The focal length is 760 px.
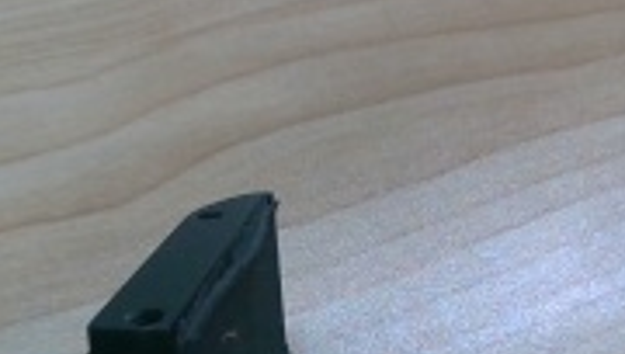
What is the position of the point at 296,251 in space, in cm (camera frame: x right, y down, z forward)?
(-0.2, 1.3, 12.9)

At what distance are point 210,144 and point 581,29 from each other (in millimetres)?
79

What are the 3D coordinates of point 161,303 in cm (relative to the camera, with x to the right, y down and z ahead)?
(-1.4, 1.2, 7.6)

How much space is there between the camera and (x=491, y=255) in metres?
0.13

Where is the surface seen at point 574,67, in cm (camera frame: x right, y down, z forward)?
(5.3, -2.2, 14.9)

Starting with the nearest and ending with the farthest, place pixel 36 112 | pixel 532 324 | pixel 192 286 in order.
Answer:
pixel 192 286 < pixel 532 324 < pixel 36 112

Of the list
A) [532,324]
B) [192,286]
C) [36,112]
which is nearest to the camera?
[192,286]

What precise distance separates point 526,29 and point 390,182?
0.05 meters

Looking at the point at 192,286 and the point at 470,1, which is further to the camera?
the point at 470,1

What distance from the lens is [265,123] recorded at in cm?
14.3

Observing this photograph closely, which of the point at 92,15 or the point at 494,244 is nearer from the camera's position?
the point at 494,244

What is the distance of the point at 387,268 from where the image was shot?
0.416 feet

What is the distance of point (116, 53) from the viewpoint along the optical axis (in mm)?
151

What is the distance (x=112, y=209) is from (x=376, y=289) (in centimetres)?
4.6

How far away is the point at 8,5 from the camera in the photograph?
0.16m

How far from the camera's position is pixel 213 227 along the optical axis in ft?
0.31

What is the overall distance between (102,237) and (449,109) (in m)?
0.07

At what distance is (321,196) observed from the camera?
0.14 meters

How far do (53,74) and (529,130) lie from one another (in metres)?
0.09

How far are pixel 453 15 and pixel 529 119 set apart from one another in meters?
0.03

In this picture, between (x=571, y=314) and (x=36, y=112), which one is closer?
(x=571, y=314)

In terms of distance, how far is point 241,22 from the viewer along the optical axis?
15.5 cm

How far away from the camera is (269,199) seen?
4.01 inches
